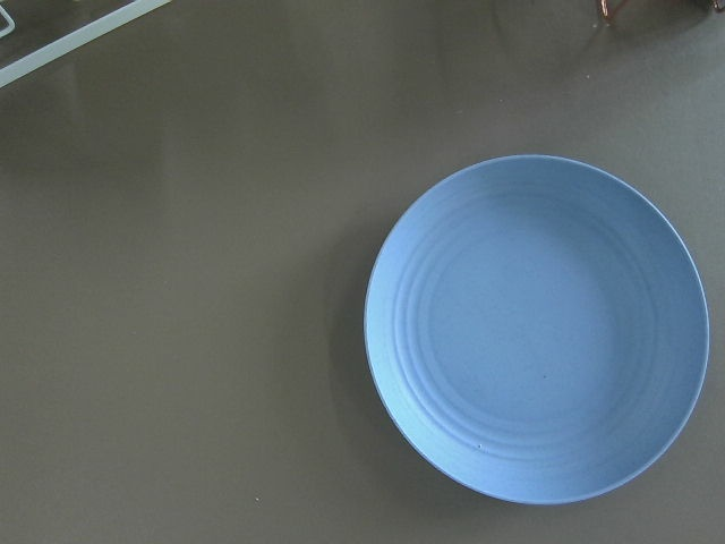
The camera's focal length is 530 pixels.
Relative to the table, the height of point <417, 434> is 0.7 inches.
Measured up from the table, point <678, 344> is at 0.7 inches.
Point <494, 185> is 0.7 inches above the table.
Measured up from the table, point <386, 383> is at 0.8 inches.
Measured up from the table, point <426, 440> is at 0.7 inches.
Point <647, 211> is 1.1 inches above the table.
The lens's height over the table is 14.2 inches.
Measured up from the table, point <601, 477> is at 0.9 inches.
